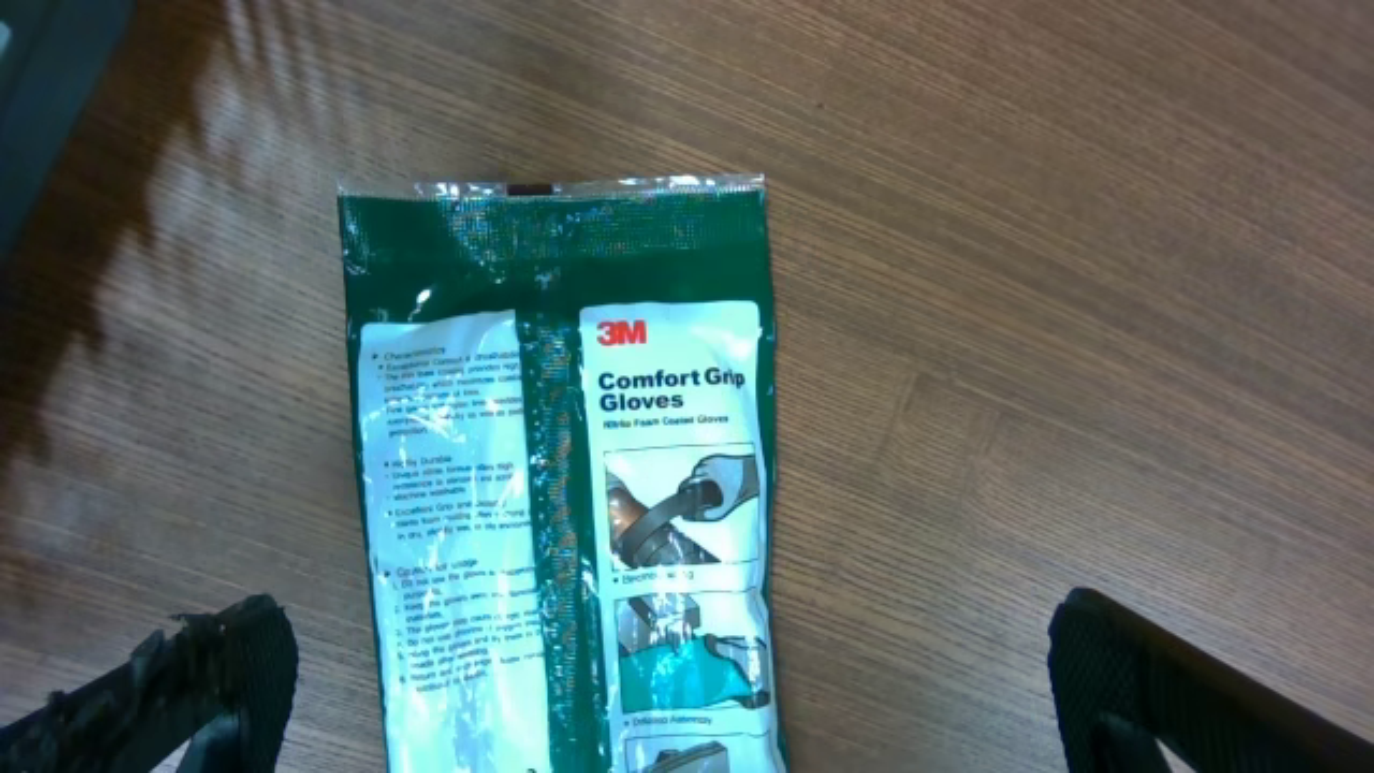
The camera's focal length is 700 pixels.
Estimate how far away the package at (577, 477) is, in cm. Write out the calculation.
Physical size: about 13.4 cm
Endpoints: (360, 483), (774, 472)
Size in pixels = sqrt((774 - 360)^2 + (483 - 472)^2) = 414 px
Depth = focal length * physical size / size in pixels = 700 * 13.4 / 414 = 22.7 cm
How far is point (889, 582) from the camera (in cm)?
25.5
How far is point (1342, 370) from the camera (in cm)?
29.1
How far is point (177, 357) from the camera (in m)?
0.222
